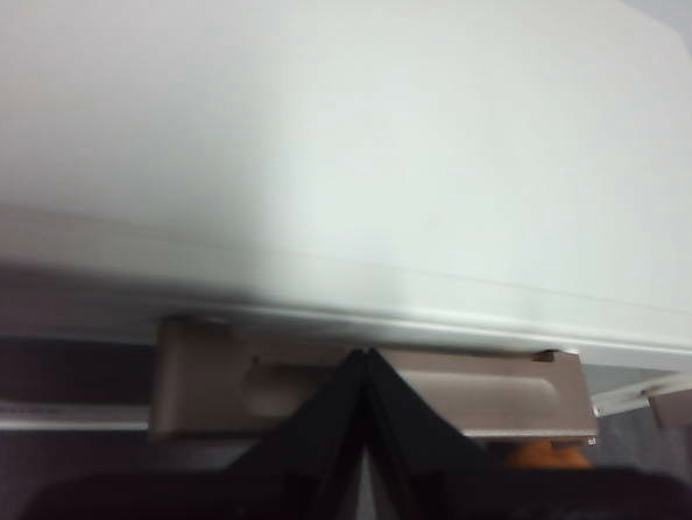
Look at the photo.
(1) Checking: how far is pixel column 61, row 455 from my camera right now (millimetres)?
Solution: 269
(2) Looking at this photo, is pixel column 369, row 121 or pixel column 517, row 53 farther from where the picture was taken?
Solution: pixel column 517, row 53
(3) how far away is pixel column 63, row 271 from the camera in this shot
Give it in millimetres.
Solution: 112
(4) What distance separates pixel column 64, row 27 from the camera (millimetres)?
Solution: 135
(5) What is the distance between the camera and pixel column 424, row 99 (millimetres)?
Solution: 180
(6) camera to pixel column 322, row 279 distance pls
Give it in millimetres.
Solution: 134
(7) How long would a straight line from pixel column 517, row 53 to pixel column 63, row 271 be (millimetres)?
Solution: 187
